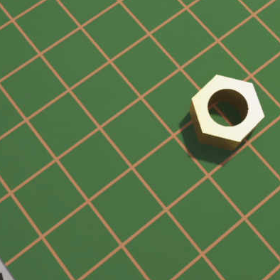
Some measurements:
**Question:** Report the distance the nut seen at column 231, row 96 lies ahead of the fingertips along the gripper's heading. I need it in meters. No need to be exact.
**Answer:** 0.14

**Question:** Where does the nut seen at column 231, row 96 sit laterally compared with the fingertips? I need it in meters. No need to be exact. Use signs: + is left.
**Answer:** -0.04

